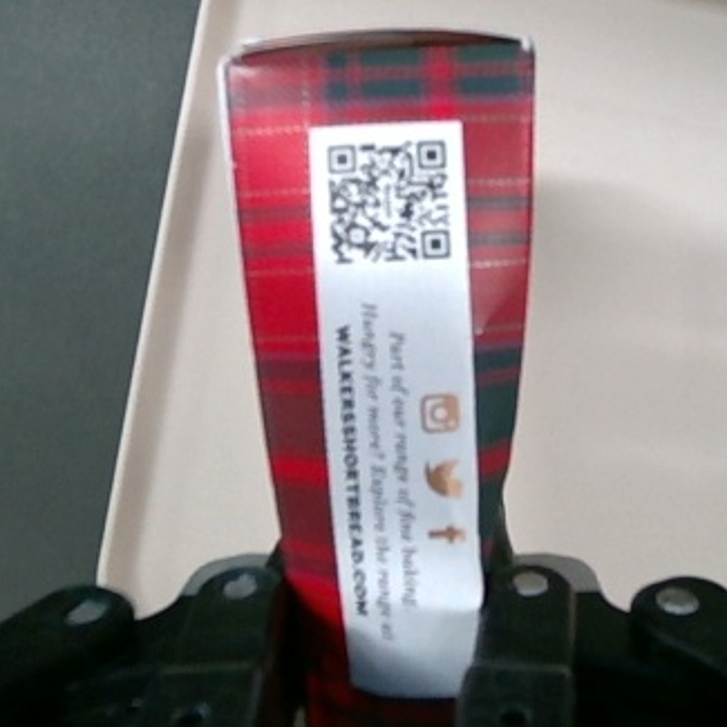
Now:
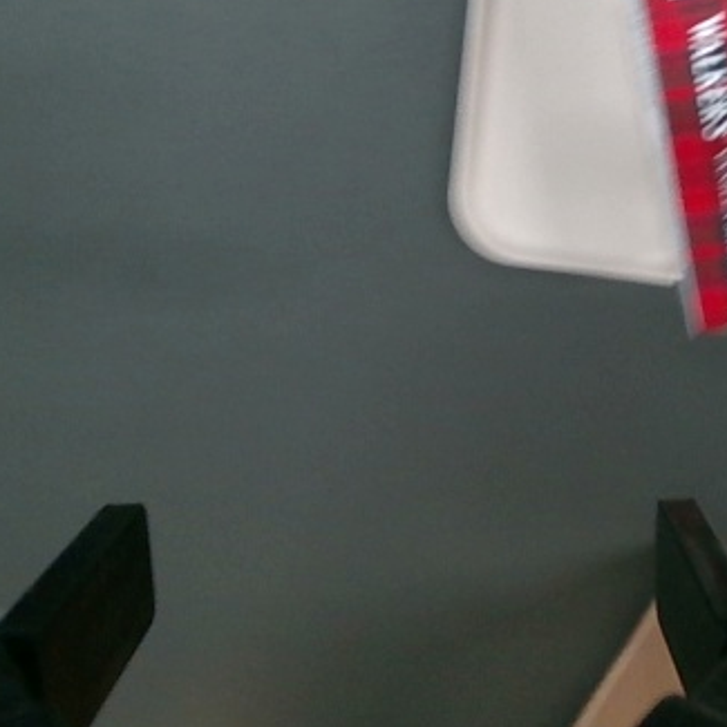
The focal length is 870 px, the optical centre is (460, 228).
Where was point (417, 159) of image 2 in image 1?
[59, 509]
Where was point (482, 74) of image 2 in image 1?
[159, 398]
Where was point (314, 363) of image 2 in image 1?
out of view
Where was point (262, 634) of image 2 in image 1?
out of view
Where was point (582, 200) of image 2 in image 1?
hidden
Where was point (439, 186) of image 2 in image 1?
[88, 550]
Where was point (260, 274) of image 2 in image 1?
out of view
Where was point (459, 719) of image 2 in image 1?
out of view
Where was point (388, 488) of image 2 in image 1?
out of view
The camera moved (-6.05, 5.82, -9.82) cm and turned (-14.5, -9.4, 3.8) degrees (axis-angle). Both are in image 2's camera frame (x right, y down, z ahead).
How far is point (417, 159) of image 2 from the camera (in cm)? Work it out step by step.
Match in image 1: (59, 509)
Lens distortion: small
With the camera's turn undone = (59, 509) rotated by (14.5, 9.4, -3.8) degrees = (246, 289)
Disparity in x = 246 - 417 = -171 px
Pixels from centre = 246 - 460 = -214 px
Depth = (focal length * move right - pixels from centre * move ahead) / disparity = (870 * (-6.05) - (-214) * (-9.82)) / (-171) = (-5263.5 - 2101.48) / (-171) = -7364.98 / (-171) = 43.1 cm
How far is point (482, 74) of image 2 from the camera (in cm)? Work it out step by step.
Match in image 1: (159, 398)
Lens distortion: small
With the camera's turn undone = (159, 398) rotated by (14.5, 9.4, -3.8) degrees = (320, 187)
Disparity in x = 320 - 482 = -162 px
Pixels from centre = 320 - 460 = -140 px
Depth = (focal length * move right - pixels from centre * move ahead) / disparity = (870 * (-6.05) - (-140) * (-9.82)) / (-162) = (-5263.5 - 1374.8) / (-162) = -6638.3 / (-162) = 41.0 cm
